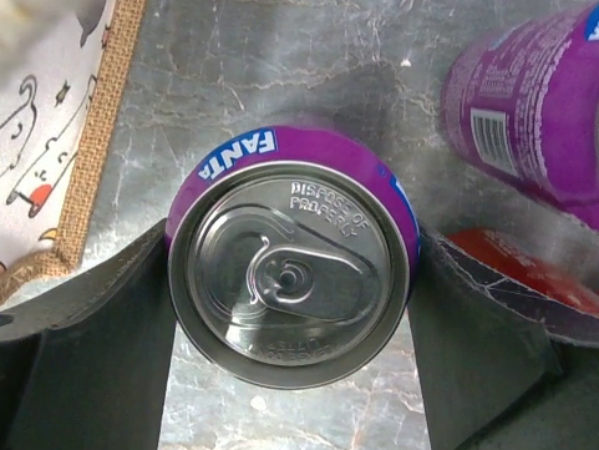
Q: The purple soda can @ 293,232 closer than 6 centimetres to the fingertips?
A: yes
